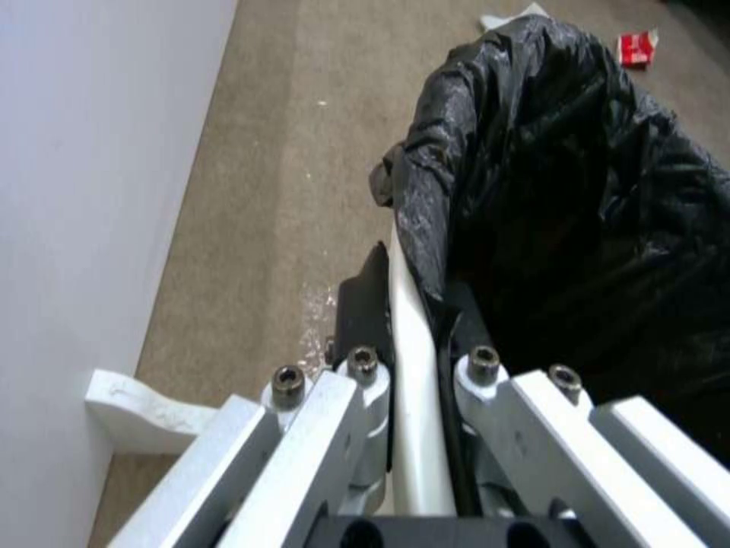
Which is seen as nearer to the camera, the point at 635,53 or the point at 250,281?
the point at 250,281

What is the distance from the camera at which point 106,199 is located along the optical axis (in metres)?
0.34

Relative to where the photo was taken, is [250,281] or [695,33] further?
[695,33]

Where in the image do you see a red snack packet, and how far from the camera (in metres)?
(637, 46), 1.110 metres

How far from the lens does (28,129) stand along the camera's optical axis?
239mm

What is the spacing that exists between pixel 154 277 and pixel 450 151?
1.455ft

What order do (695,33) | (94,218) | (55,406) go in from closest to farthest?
(55,406) < (94,218) < (695,33)

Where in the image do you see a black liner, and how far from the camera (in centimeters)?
[579,198], 18.5 centimeters

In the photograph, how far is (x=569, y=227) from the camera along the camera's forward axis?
0.19 metres

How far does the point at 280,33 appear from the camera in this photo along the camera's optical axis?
84.7cm

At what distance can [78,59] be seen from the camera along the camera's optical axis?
0.29 meters

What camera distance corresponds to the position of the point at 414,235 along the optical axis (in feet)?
0.37

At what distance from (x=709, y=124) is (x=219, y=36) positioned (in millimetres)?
1265

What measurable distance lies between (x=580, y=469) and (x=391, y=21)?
1.05 metres

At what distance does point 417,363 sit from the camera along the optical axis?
0.328 ft

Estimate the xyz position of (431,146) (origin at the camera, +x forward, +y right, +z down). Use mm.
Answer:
(123, 22, -32)

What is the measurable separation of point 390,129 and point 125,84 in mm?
490

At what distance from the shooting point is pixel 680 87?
3.598ft

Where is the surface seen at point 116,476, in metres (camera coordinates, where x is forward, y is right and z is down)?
(0.383, -0.259, 0.158)
